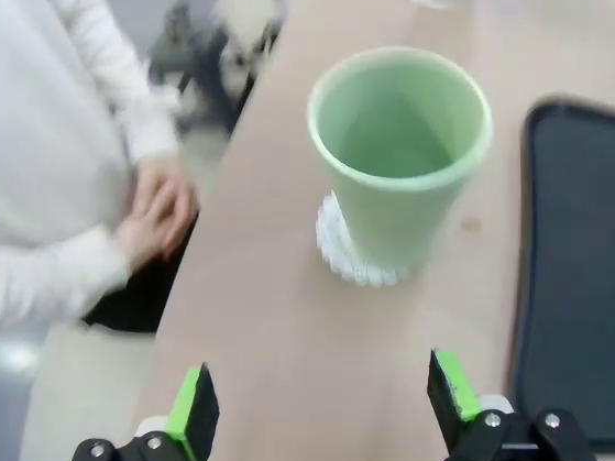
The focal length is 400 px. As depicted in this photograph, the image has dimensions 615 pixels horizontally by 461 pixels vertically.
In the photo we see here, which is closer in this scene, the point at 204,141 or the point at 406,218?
the point at 406,218

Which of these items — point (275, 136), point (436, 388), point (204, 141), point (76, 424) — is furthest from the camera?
point (204, 141)

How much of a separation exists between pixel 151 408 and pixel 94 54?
375 mm

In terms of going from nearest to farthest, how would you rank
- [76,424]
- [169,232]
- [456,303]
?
1. [456,303]
2. [169,232]
3. [76,424]

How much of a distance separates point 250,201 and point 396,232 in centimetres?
17.4

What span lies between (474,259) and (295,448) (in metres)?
0.202

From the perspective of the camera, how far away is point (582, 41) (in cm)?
38.7

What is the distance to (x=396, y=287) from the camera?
0.301 m

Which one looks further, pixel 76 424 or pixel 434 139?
pixel 76 424

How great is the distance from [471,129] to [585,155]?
8.80 inches

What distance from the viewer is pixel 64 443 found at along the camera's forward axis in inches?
40.84

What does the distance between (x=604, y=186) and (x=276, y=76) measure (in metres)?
0.356

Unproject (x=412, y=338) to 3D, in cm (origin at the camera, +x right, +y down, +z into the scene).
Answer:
(7.7, 8.0, 28.3)

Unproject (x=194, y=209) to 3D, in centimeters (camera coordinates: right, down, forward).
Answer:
(-13.6, -2.5, 46.6)

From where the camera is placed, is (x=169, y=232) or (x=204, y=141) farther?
(x=204, y=141)

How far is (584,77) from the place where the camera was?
0.360 meters

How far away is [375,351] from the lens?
28.5cm

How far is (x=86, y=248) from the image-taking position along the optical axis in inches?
14.54

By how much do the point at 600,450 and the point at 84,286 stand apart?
0.487m

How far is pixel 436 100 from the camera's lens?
206 millimetres

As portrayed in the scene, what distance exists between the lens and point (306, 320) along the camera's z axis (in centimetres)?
30.2

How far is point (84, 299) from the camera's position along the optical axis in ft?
1.190

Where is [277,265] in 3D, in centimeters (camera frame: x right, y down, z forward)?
(-2.4, 2.9, 32.4)
